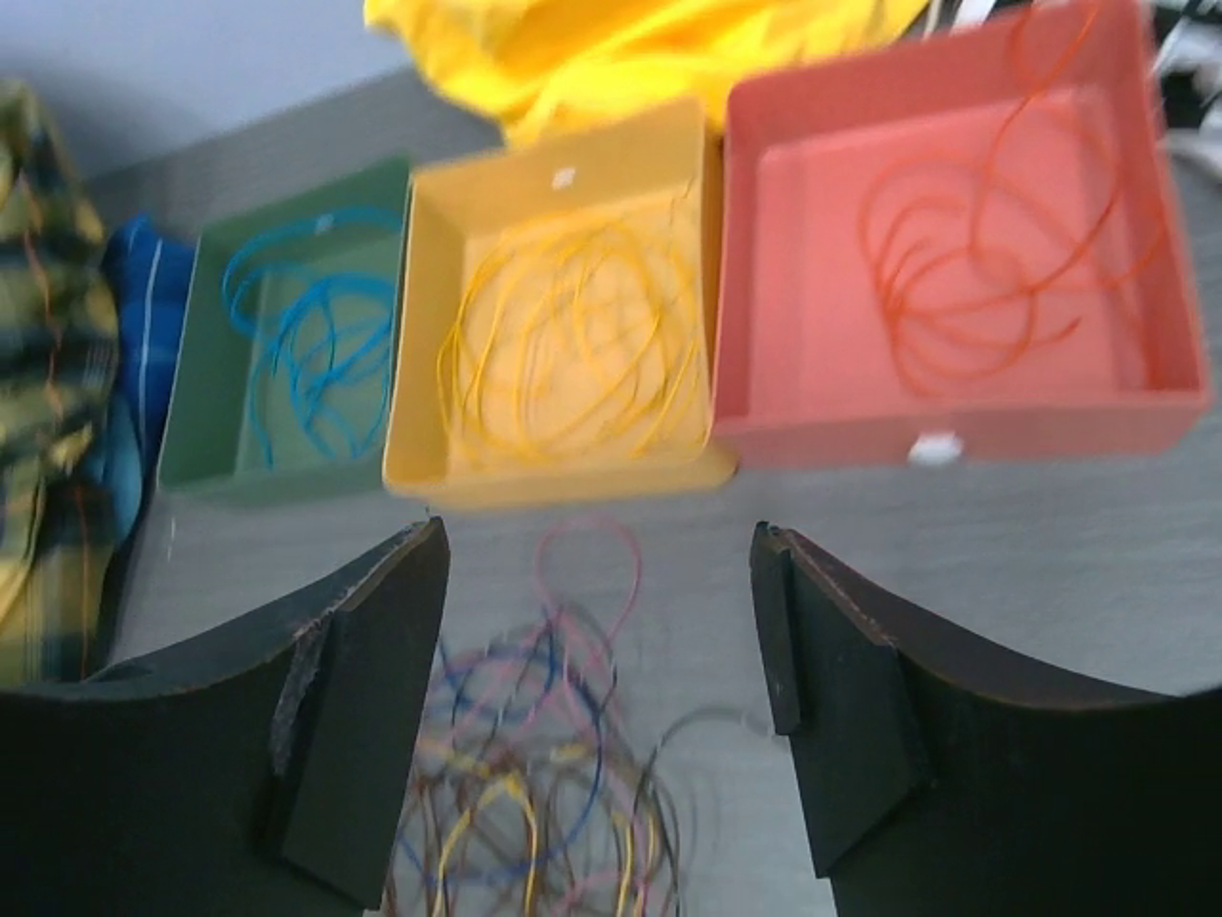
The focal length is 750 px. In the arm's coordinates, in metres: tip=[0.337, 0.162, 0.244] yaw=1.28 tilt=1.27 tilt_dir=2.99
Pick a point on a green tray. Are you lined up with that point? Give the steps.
Green tray: at (210, 449)
Where the gripper would land if it went straight down: (809, 659)
Gap right in the image ≈ -0.380 m
Gap up in the image ≈ 0.147 m
Image right, in the arm's axes = (cos(yaw), sin(yaw)) = (cos(1.28), sin(1.28)) = (0.287, 0.958)
Image up, in the arm's axes = (-sin(yaw), cos(yaw)) = (-0.958, 0.287)
Move = gap right × image right + gap up × image up = -0.380 × (0.287, 0.958) + 0.147 × (-0.958, 0.287) = (-0.250, -0.322) m
New position = tip + move = (0.337, 0.162) + (-0.250, -0.322) = (0.087, -0.160) m
Distance to move = √((-0.250)² + (-0.322)²) = 0.408 m
Lined up (within 0.02 m)? 0.408 ≥ 0.02, so no
